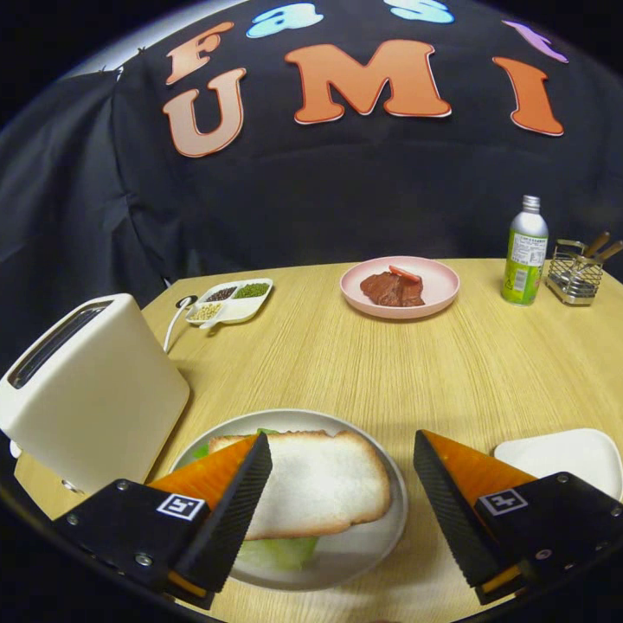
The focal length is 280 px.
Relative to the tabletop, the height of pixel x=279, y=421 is 0.024 m.
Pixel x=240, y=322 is 0.000 m above the tabletop.
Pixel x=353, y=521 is 0.023 m above the tabletop.
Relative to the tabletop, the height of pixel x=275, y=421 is 0.025 m.
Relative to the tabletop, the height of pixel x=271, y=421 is 0.026 m.
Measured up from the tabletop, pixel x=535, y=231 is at 0.152 m.
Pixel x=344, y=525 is 0.022 m above the tabletop.
